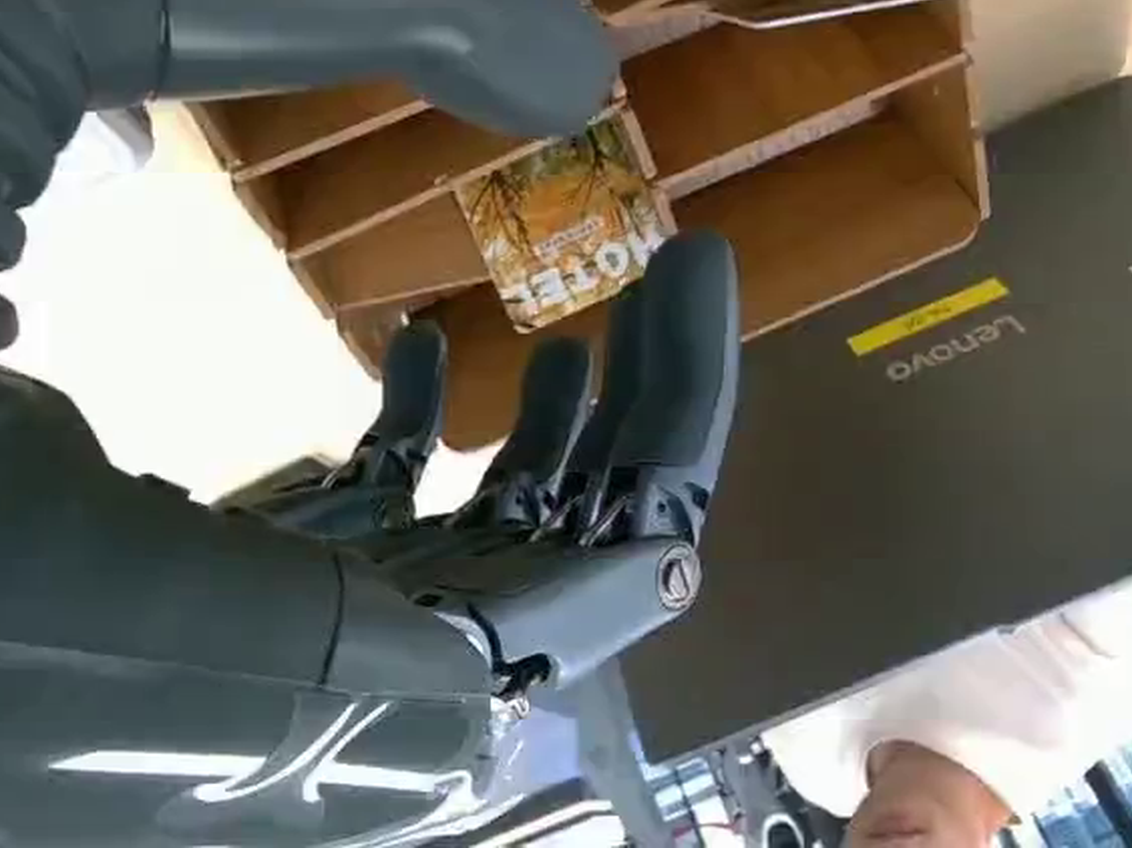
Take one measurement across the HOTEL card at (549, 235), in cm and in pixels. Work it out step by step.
Real span ≈ 5.7 cm
Edge pixels: (485, 266), (652, 187)
Apparent span = √((652 - 485)² + (266 - 187)²) = 185 px
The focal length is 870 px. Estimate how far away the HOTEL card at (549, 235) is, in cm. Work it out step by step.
Distance = focal length × real span / apparent span = 870 × 5.7 / 185 = 26.8 cm
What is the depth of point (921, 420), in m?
0.355
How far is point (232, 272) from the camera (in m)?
0.378
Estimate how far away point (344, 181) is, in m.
0.251
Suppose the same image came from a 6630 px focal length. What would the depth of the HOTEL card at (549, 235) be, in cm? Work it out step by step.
Distance = focal length × real span / apparent span = 6630 × 5.7 / 185 = 204.3 cm
